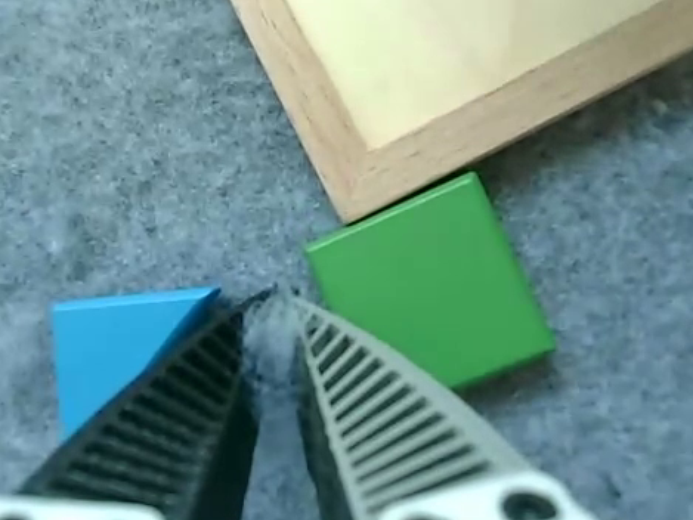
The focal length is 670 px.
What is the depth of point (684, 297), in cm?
12.1
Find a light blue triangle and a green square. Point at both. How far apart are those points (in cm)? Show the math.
Light blue triangle: at (118, 334), depth ≈ 12.9 cm
Green square: at (430, 288), depth ≈ 12.0 cm
Offset across the image ≈ 6.0 cm
Depth offset = 12.9 − 12.0 = 0.9 cm
Straight-line distance = √(offset across the image² + depth offset²) = √(6.0² + 0.9²) = 6.1 cm
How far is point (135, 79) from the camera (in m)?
0.14
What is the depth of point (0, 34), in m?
0.15
